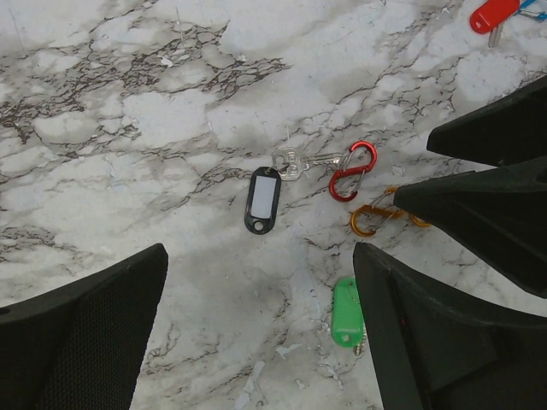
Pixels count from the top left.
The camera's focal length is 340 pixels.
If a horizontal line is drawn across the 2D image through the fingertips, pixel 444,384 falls below it.
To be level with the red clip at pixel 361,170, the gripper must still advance 10.2 cm.
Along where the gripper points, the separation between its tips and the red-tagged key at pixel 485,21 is 22.4 cm.
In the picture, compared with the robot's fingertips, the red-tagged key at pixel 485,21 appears higher.
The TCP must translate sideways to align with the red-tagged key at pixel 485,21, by 18.9 cm right.
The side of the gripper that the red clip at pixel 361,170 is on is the right.
